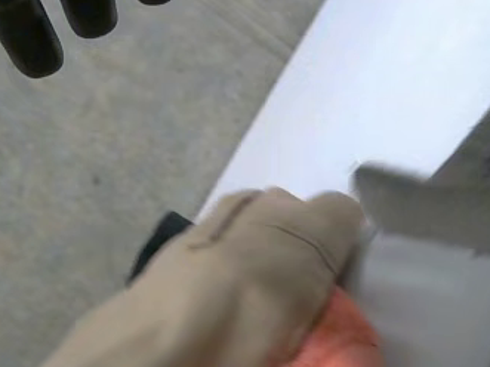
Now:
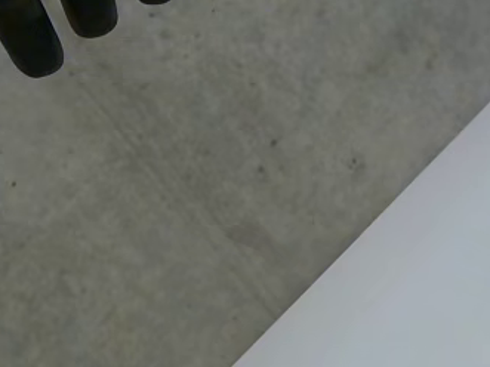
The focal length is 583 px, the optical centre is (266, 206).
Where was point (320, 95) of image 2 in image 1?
out of view
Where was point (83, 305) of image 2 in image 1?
[52, 99]
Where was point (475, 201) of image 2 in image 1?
out of view
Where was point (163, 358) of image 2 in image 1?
[167, 138]
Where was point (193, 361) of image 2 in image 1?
[203, 134]
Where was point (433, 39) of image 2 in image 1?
out of view
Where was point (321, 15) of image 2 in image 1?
out of view
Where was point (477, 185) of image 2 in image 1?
out of view
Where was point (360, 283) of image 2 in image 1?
out of view
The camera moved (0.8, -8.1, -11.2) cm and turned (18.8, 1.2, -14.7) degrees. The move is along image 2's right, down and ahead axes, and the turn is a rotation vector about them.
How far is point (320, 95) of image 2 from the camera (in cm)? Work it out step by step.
Match in image 1: out of view, so can't triangulate
Estimated depth ≈ 77.5 cm
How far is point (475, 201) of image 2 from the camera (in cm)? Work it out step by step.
Match in image 1: out of view, so can't triangulate
Estimated depth ≈ 59.9 cm
